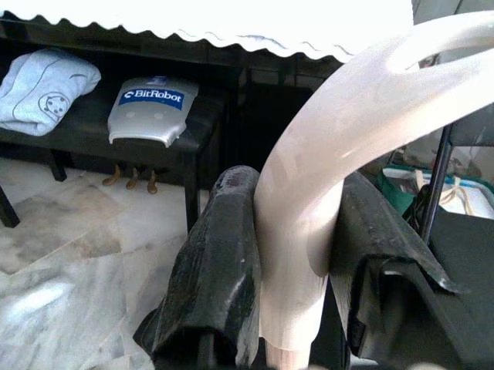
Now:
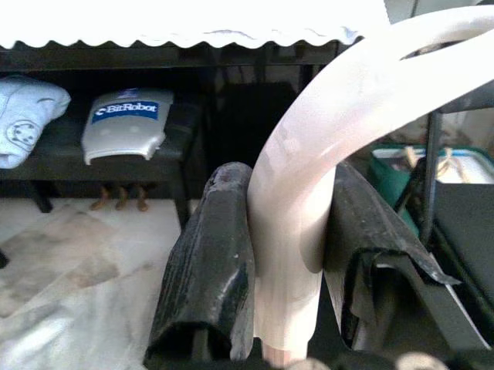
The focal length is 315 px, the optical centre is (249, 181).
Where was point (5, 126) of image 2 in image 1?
[38, 96]
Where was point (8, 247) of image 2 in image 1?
[20, 209]
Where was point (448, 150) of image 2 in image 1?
[456, 179]
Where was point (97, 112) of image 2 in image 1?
[125, 94]
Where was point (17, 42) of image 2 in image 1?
[63, 19]
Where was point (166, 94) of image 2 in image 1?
[192, 86]
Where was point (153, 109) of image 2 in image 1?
[179, 99]
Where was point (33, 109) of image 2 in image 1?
[66, 83]
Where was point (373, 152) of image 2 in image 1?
[383, 170]
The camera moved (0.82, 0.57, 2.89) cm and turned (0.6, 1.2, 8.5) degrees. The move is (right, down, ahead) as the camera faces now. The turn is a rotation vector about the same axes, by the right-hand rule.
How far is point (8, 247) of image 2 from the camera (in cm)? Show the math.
Same point in image 1: (20, 209)
Lens distortion: small
With the camera's turn undone = (20, 209) rotated by (-0.6, -1.2, -8.5) degrees = (16, 247)
Disparity in x = 16 - 8 = 8 px, too small to triangulate
Depth by eye: about 103.2 cm
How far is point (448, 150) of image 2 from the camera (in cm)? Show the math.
Same point in image 1: (456, 179)
Lens distortion: small
With the camera's turn undone = (456, 179) rotated by (-0.6, -1.2, -8.5) degrees = (444, 153)
Disparity in x = 444 - 448 = -4 px, too small to triangulate
Depth by eye: about 100.2 cm
